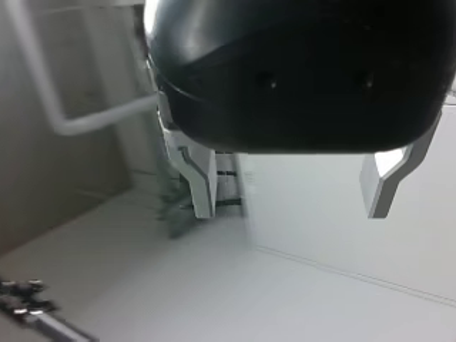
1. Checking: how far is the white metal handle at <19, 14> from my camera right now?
about 150.2 cm
